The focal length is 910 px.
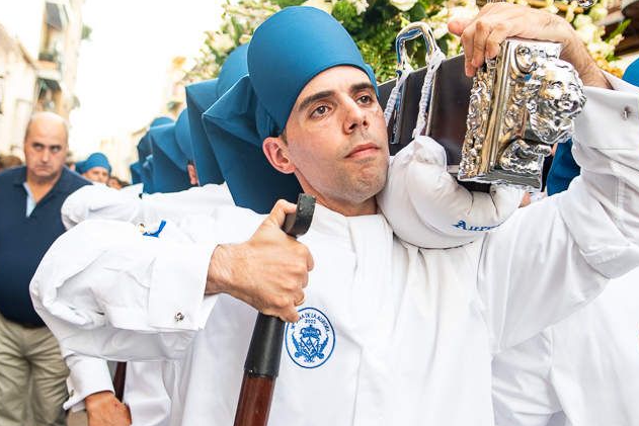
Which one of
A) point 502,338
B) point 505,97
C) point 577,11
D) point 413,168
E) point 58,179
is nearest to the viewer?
point 505,97

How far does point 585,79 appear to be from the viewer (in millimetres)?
2098

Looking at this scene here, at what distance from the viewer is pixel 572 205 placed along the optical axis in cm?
230

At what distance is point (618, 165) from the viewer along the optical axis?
210cm

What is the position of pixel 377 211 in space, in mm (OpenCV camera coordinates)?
(162, -3, 2535)

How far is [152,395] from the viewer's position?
311 cm

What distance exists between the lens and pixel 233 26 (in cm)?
497

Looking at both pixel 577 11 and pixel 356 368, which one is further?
pixel 577 11

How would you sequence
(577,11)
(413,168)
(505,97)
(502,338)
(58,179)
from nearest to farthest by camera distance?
(505,97), (413,168), (502,338), (577,11), (58,179)

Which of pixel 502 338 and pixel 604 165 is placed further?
pixel 502 338

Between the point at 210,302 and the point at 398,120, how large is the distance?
0.73m

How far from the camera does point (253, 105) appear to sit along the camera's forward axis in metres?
2.79

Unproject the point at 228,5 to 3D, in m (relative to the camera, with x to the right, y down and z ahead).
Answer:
(-0.47, -1.06, 4.65)

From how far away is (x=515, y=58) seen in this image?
1.75 m

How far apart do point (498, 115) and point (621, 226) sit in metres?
0.61

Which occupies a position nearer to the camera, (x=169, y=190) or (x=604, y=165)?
(x=604, y=165)

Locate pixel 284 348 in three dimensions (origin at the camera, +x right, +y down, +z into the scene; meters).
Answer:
(-0.09, 0.35, 2.37)

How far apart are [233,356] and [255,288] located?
18.6 inches

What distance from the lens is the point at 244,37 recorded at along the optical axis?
4.80 m

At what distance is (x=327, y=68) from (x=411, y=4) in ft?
5.05

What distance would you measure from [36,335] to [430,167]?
157 inches

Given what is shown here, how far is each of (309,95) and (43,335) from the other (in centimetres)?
356

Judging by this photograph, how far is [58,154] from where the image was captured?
5.76m
